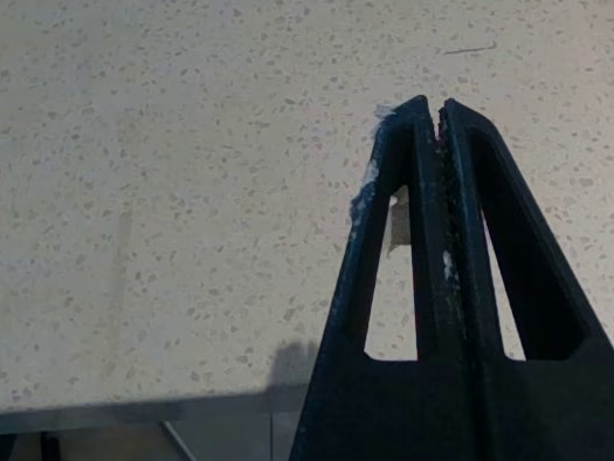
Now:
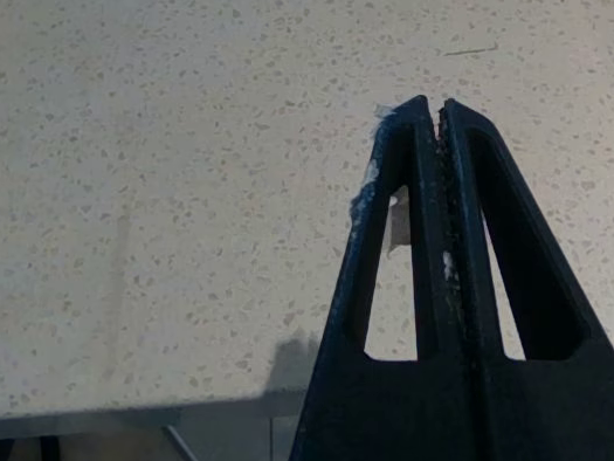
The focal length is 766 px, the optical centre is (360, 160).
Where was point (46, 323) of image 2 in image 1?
[48, 318]
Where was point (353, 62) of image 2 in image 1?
[353, 61]
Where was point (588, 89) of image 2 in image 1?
[586, 87]
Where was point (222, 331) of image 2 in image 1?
[223, 326]
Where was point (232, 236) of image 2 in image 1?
[232, 233]
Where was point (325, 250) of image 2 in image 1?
[325, 247]
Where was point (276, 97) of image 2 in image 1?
[277, 95]
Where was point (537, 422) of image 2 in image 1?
on the gripper
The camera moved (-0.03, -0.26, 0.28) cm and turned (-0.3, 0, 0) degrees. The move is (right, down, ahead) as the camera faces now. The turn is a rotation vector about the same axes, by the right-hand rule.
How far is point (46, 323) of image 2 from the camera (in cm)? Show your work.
Same point in image 1: (48, 318)
Lens distortion: small
Corrected for the turn = (48, 318) rotated by (0.3, 0, 0) degrees = (48, 314)
Shift in y = 314 - 323 = -9 px, too small to triangulate
Depth by eye ~ 29.8 cm
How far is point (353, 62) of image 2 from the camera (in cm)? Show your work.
Same point in image 1: (353, 61)
Lens distortion: small
Corrected for the turn = (353, 61) rotated by (0.3, 0, 0) degrees = (353, 57)
Shift in y = 57 - 62 = -5 px, too small to triangulate
Depth by eye ~ 35.8 cm
